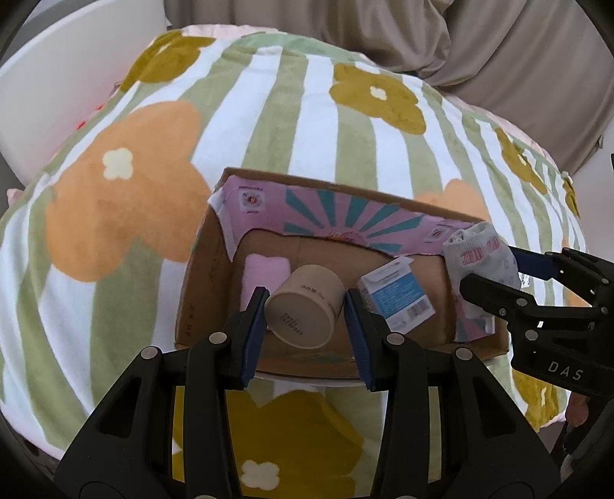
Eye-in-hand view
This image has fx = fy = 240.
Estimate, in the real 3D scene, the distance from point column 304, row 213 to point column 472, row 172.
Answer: roughly 18.4 inches
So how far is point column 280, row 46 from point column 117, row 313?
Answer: roughly 28.6 inches
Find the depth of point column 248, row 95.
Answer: 15.1 inches, roughly.
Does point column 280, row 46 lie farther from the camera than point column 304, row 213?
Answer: Yes.
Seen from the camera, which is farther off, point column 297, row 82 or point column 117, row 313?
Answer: My answer is point column 297, row 82.
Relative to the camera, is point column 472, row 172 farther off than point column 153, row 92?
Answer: Yes.
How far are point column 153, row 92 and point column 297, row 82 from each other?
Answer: Just about 12.6 inches.
